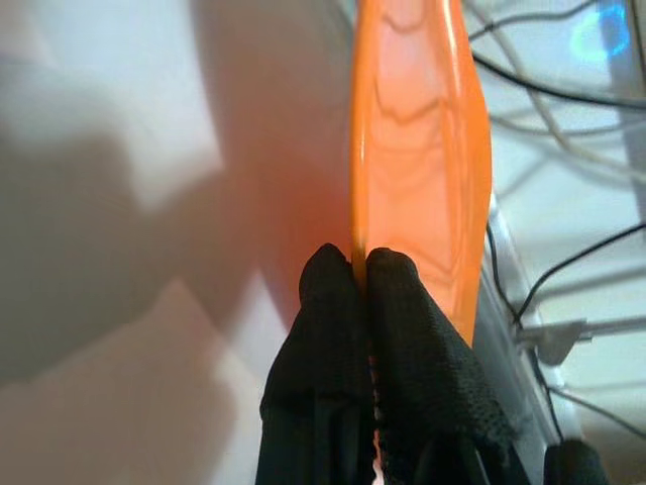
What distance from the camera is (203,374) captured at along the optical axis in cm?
11.9

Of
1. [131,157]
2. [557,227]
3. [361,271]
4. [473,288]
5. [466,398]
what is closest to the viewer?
[466,398]

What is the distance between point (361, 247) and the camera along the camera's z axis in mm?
89

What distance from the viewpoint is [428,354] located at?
2.52 inches

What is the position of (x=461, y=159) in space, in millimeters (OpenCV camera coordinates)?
(70, -45, 205)

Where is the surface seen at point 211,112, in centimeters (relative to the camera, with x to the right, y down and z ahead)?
(-4.0, -4.8, 14.2)

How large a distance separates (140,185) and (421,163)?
115 millimetres

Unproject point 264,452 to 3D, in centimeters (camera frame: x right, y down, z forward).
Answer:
(-0.9, 3.0, 6.0)

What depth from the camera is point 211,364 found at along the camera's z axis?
0.399 feet

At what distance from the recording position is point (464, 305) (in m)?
0.227

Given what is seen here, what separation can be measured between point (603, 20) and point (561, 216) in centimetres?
20.5

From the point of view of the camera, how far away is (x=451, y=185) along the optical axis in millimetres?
202

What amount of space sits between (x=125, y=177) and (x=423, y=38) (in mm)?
125

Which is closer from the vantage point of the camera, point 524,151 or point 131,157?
point 131,157

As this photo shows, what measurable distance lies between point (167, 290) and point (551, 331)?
51.1 centimetres

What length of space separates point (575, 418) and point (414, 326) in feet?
2.358

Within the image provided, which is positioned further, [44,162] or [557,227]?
[557,227]

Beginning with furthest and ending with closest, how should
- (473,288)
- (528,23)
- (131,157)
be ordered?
1. (528,23)
2. (473,288)
3. (131,157)

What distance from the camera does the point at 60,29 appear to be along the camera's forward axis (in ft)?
0.333

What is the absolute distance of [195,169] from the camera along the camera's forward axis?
0.130m

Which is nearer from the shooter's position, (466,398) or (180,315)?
(466,398)

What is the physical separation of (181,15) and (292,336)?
0.125 m

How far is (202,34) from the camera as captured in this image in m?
0.146
